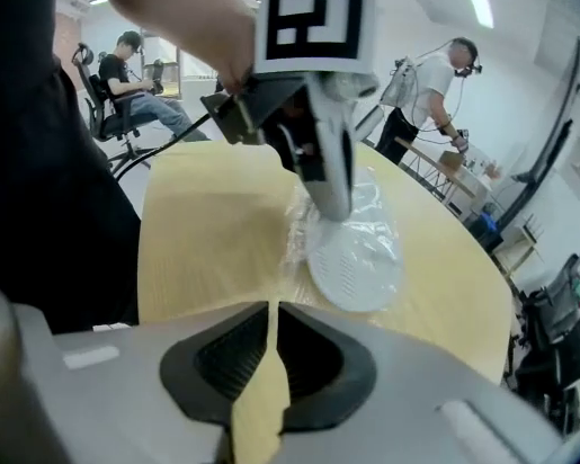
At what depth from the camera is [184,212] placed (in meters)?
0.167

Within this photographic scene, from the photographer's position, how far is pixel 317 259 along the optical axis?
0.499ft

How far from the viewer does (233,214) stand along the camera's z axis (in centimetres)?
18.3

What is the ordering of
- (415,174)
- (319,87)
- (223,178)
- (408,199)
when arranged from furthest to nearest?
(415,174)
(408,199)
(223,178)
(319,87)

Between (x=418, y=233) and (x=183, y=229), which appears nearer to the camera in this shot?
(x=183, y=229)

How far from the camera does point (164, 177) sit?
194 mm

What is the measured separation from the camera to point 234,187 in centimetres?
21.3

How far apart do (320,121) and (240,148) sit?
0.804ft

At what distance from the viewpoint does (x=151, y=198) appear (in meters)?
0.166

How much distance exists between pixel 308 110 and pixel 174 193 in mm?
182

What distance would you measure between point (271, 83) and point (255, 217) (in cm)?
13.4

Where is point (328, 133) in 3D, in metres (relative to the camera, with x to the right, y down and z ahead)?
(0.026, -0.065, 0.101)

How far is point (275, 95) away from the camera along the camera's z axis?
80 mm

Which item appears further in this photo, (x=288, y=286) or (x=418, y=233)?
(x=418, y=233)

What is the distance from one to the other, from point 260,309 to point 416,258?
0.223 meters

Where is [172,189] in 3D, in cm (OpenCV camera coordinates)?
(-14.9, -5.2, 18.4)

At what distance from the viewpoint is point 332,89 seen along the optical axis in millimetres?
82

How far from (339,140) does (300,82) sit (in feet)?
0.178

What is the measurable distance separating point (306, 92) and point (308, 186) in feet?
0.234

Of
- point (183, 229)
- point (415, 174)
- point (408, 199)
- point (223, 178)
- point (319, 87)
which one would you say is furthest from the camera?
point (415, 174)

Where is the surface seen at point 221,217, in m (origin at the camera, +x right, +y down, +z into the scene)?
(-0.075, -0.015, 0.175)

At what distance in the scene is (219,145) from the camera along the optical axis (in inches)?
10.97

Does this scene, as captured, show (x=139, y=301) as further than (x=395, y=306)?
No
